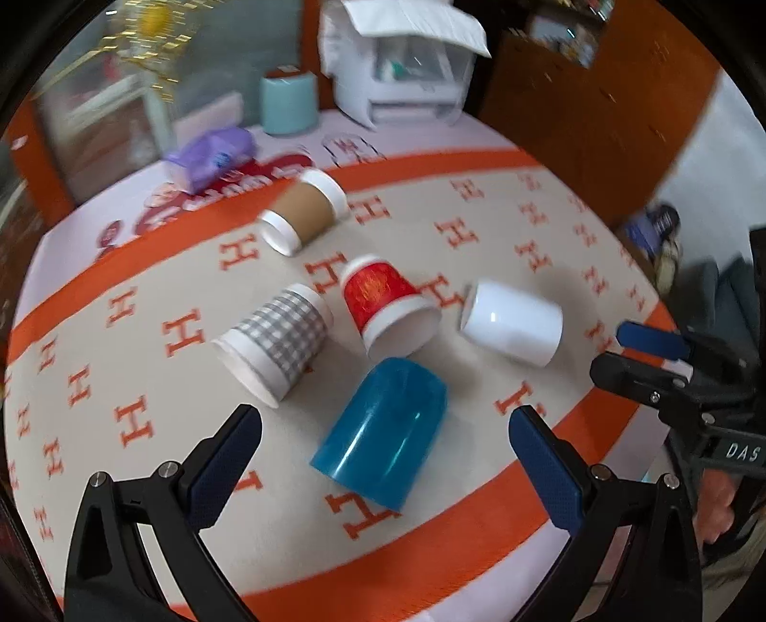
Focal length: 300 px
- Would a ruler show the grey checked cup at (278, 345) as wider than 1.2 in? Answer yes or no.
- Yes
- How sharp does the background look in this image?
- Somewhat soft and blurry
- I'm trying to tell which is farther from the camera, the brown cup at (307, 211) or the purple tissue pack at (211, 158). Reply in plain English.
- The purple tissue pack, it's more distant.
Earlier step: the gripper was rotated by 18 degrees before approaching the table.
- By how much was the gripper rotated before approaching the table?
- 18 degrees
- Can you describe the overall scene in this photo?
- Several cups in different colours and patterns lie on their sides on a table with a printed cloth. A gripper reaches in from the bottom of the view, and a few household items stand along the far edge of the table. Wooden furniture is visible in the background.
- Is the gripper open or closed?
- The gripper is open.
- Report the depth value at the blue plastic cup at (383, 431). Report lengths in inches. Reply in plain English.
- 7.2 in, roughly.
